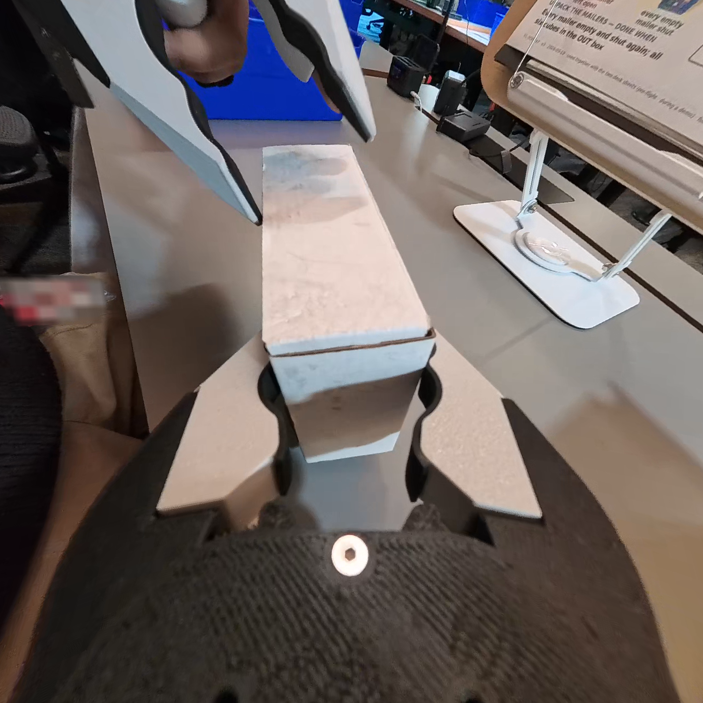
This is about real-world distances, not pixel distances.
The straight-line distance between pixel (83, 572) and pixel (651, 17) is 43 cm.
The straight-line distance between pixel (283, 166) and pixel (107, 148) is 31 cm.
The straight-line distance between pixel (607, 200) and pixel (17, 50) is 225 cm.
